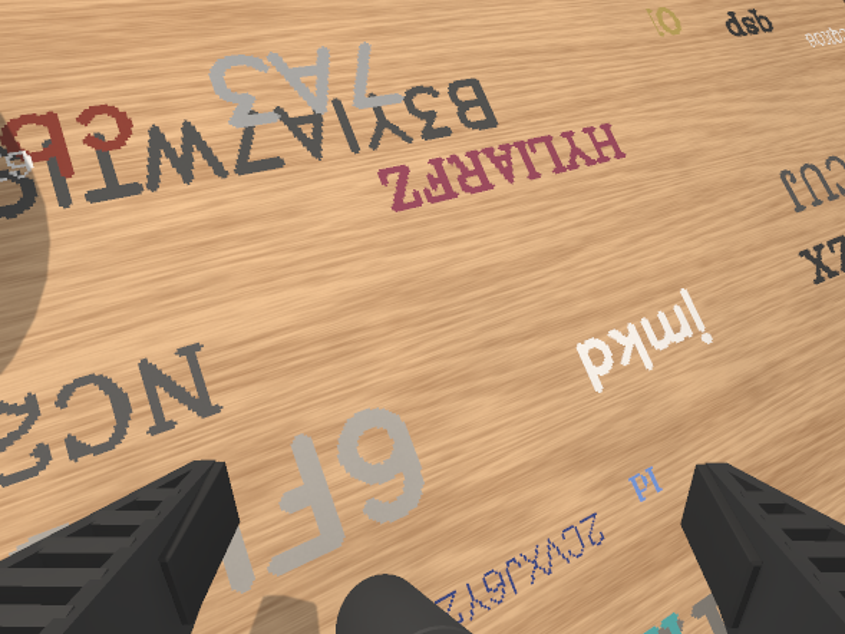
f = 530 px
From this vantage point, how far off is point (561, 433) in centimeters? Roughly is fine. Reply in plain English.
Answer:
I'd estimate 16 cm.
Horizontal and vertical move so the jaws point at point (772, 197) in centimeters? Roughly is fine. Reply in plain English.
Answer:
Correction is 13 cm right and 3 cm up.
Must the end effector translate rightward to align with point (370, 342)?
Answer:
nope
Left of the end effector or right of it, where's point (561, 433)? Reply in plain English.
Answer:
That's right.
How far forward of the tool tip is point (370, 342), along the tool axis in centimeters? Roughly is fine. Reply in plain English.
Answer:
About 5 cm along the axis.
